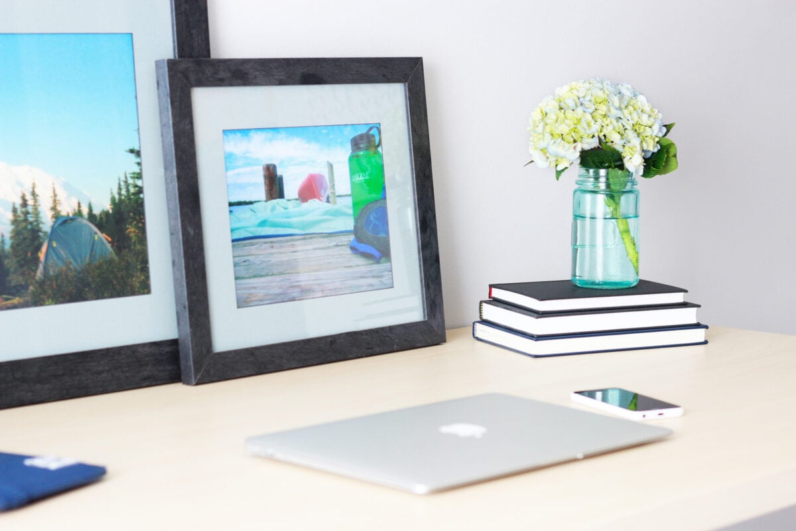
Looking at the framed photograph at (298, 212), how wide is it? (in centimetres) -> Approx. 33 cm.
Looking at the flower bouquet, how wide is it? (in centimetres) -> Approx. 15 cm.
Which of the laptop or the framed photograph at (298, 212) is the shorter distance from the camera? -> The laptop.
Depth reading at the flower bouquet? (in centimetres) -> Approx. 150 cm.
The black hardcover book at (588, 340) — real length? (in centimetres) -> Approx. 25 cm.
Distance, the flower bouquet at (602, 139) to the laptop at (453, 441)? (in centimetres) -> Approx. 52 cm.
